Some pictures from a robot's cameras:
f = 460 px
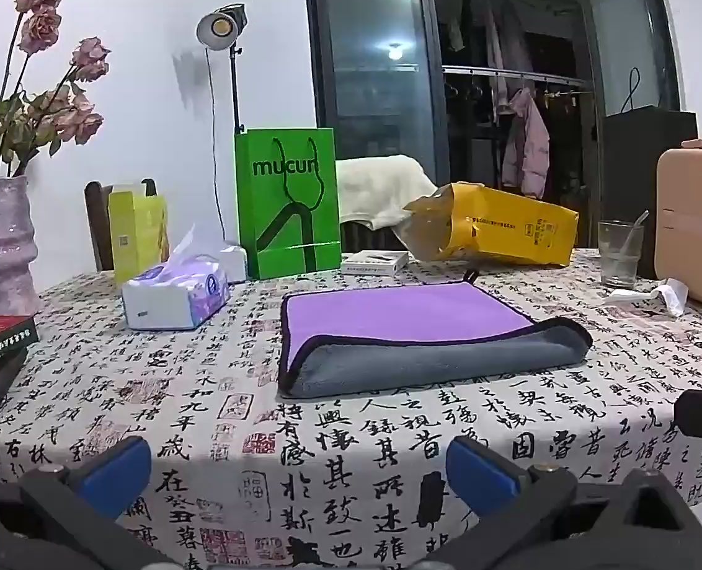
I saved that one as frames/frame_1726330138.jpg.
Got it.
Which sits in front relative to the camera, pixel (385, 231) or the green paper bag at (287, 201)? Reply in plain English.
It looks like the green paper bag at (287, 201) is nearer.
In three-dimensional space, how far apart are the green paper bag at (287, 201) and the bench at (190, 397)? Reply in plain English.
Around 52.1 centimeters.
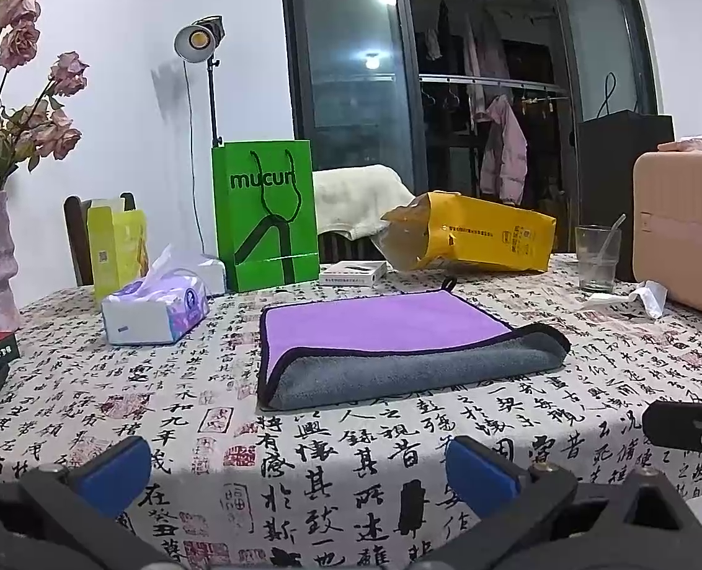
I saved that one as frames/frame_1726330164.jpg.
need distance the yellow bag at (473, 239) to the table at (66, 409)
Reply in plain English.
67.9 centimeters
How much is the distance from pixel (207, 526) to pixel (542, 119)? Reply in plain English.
About 408.7 centimeters, straight-line.
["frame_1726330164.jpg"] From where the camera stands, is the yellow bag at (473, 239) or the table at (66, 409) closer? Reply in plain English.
The table, I think.
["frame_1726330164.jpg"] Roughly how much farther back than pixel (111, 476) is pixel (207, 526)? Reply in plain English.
My estimate is 17.9 centimeters.
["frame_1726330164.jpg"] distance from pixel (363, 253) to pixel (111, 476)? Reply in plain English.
Somewhere around 174.6 centimeters.
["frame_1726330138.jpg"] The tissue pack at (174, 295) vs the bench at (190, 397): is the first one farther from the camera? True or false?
True.
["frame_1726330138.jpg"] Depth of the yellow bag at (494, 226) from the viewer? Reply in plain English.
Somewhere near 77.8 centimeters.
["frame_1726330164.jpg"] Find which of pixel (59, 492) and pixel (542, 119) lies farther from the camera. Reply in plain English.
Pixel (542, 119) sits farther back.
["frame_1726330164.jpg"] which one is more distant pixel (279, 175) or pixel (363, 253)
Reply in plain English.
Looks like pixel (363, 253).
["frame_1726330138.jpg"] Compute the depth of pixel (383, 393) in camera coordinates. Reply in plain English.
I'd estimate 36.7 centimeters.
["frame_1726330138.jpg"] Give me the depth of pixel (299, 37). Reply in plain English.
Around 212.8 centimeters.
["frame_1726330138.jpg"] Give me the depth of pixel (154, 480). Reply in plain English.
27.8 centimeters, roughly.
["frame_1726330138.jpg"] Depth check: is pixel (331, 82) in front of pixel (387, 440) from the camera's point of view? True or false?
False.
